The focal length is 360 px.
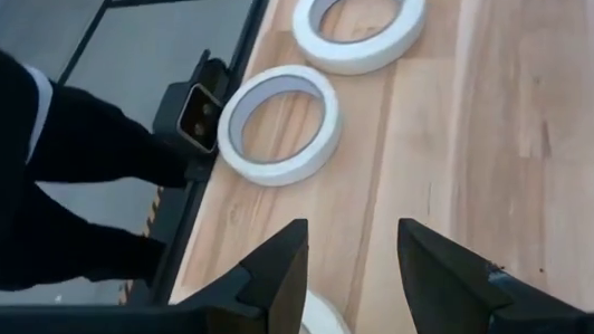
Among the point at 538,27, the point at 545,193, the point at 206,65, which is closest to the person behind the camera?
the point at 545,193

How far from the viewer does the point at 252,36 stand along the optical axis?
361 mm

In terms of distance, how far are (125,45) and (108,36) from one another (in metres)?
0.186

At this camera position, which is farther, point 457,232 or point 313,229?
point 313,229

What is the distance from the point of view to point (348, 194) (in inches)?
10.08

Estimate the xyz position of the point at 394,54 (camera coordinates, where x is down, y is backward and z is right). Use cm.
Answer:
(-9.0, -28.5, 7.9)

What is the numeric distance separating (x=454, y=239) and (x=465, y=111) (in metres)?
0.093

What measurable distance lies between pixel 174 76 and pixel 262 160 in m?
1.634

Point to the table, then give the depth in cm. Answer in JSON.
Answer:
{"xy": [497, 133], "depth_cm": 23.5}

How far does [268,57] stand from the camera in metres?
0.342

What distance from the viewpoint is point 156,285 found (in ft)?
0.921

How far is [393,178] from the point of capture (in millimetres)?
249

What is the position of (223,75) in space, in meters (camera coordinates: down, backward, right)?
(-0.084, -0.334, -0.066)

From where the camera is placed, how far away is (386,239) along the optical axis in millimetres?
233

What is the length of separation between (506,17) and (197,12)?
75.32 inches

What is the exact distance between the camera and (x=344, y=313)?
22.4 cm

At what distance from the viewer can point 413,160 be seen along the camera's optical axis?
0.817 ft

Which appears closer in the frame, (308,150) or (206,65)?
(308,150)
